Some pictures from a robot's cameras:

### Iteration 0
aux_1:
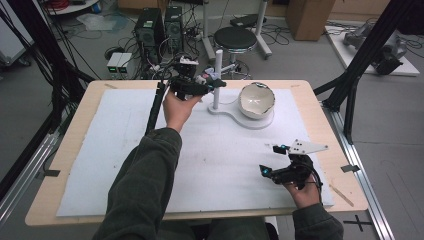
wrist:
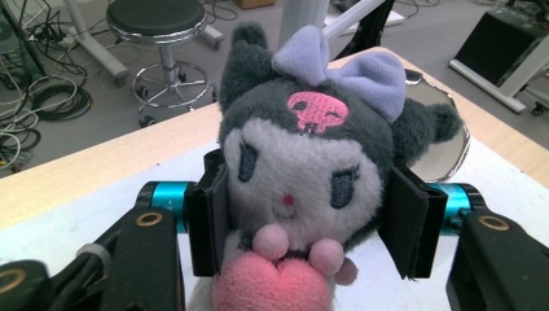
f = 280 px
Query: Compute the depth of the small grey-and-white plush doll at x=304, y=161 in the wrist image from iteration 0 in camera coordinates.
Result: 73 mm
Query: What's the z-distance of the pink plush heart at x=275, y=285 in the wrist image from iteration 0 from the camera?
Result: 70 mm

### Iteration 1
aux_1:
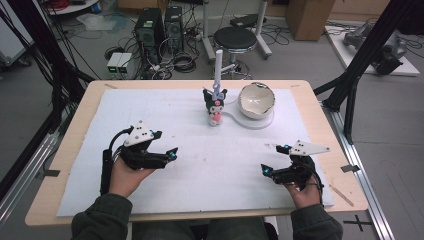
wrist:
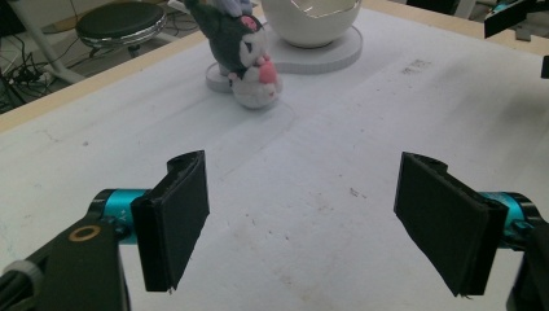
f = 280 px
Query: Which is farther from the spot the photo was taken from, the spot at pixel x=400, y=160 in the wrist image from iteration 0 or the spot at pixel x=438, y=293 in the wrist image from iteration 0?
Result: The spot at pixel x=438, y=293 in the wrist image from iteration 0
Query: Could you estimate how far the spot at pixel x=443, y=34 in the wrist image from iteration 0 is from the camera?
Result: 2103 mm
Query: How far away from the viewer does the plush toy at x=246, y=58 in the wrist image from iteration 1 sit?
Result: 290 mm
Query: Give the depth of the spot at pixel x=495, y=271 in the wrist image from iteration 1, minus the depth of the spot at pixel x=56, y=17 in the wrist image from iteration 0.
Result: -1281 mm
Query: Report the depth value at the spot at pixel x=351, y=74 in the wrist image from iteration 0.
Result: 91 mm
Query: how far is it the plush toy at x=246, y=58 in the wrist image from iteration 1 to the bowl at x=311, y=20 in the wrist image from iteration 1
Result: 114 mm
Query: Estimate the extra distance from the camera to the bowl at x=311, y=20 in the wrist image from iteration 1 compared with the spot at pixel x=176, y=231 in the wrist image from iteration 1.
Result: 268 mm
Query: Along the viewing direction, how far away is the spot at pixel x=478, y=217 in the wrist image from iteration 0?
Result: 67 mm
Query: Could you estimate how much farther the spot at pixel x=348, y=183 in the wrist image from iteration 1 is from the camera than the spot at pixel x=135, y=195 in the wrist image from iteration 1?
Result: 178 mm
